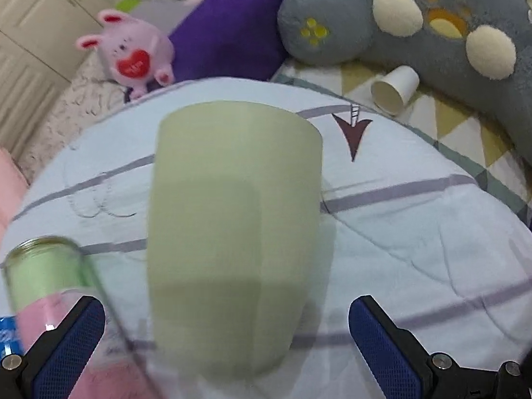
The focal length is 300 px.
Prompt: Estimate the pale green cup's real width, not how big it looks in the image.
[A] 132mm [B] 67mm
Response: B

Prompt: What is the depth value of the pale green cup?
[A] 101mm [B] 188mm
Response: A

